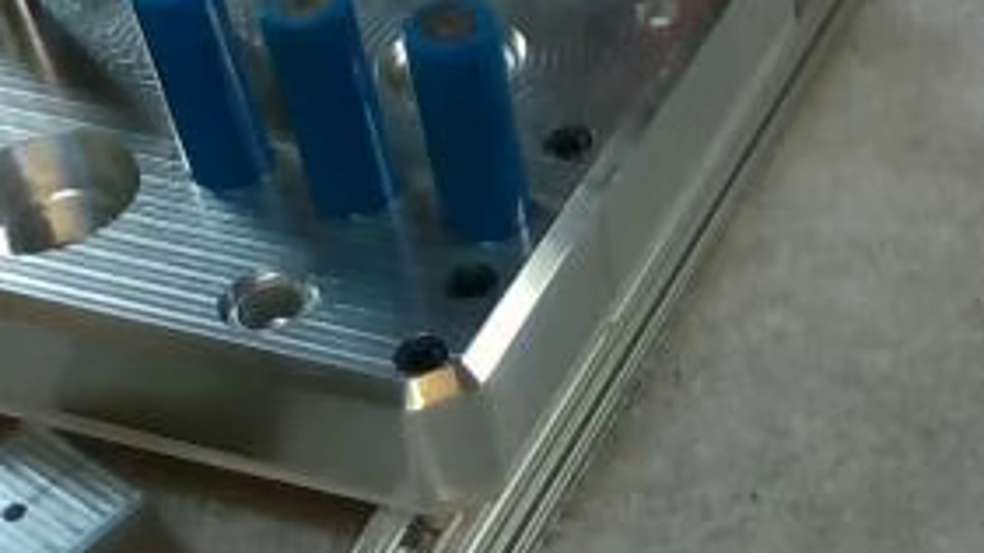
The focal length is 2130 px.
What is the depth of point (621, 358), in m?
0.466
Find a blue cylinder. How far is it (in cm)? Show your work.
Position in the image: (313, 43)
Endpoints: (288, 105), (373, 83)
Size in the image = √((373 − 288)² + (105 − 83)²) = 88 px
Real size ≈ 1.7 cm
Distance = focal length × real size / size in the image = 2130 × 1.7 / 88 = 41.1 cm
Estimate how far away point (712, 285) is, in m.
0.496
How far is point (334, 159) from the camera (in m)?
0.429
